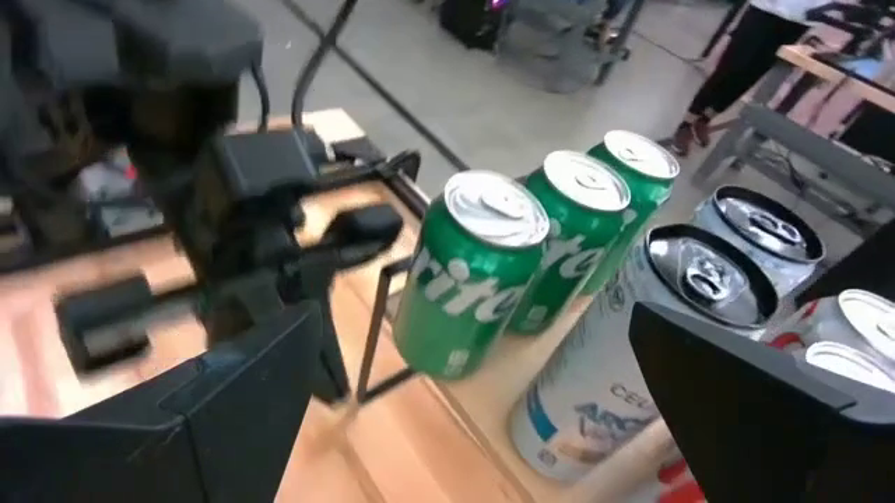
Q: Which direction, right or left, is a sideways-moving arm going if it passes over the silver can at 741,215 before the green can at 485,224?
A: left
Q: Dragging a cursor across the photo from the right edge to the left edge, which would it pass first, the silver can at 741,215 or the green can at 485,224?
A: the silver can
